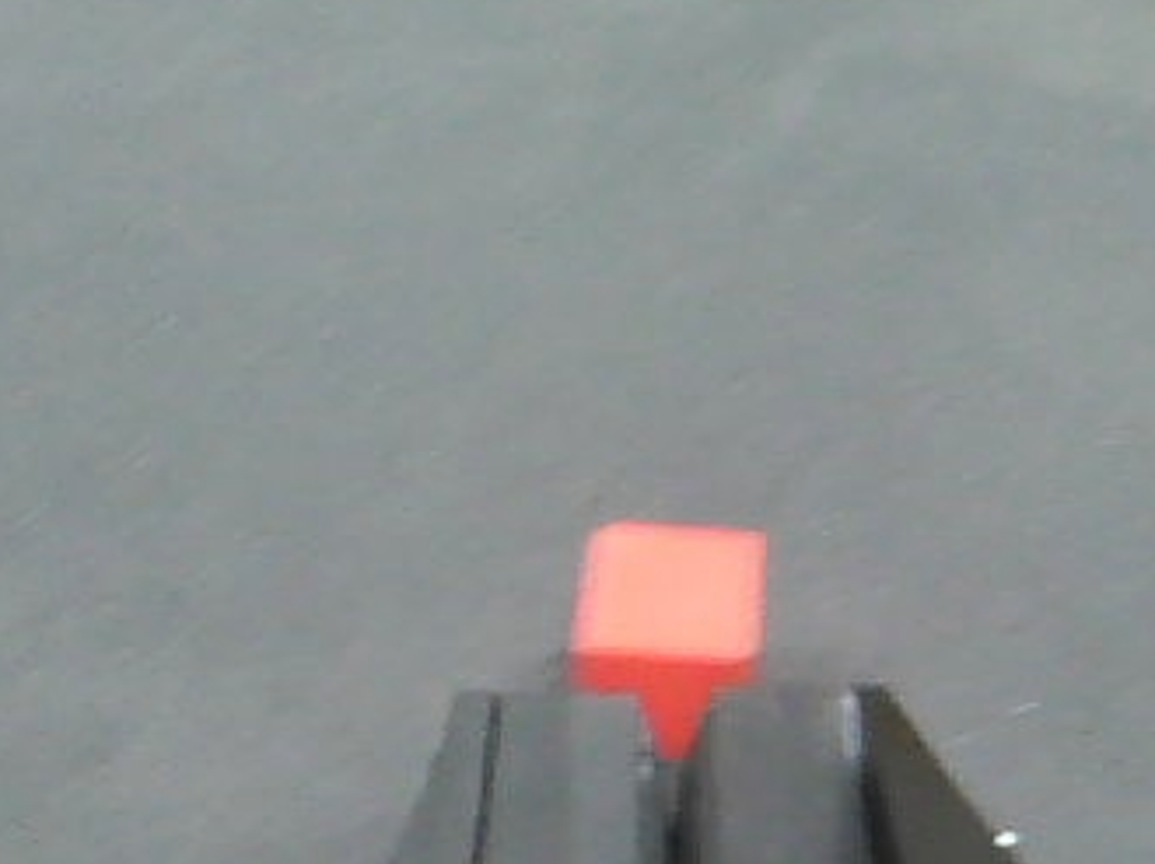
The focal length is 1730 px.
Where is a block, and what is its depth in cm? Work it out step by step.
Pixel: (666, 638)
Edges: (576, 634), (761, 647)
Size in the image = √((761 − 576)² + (647 − 634)²) = 185 px
True size ≈ 3.8 cm
Depth = focal length × true size / size in the image = 1730 × 3.8 / 185 = 35.5 cm
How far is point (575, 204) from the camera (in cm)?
53.1
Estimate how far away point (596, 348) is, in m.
0.48
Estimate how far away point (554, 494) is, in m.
0.43
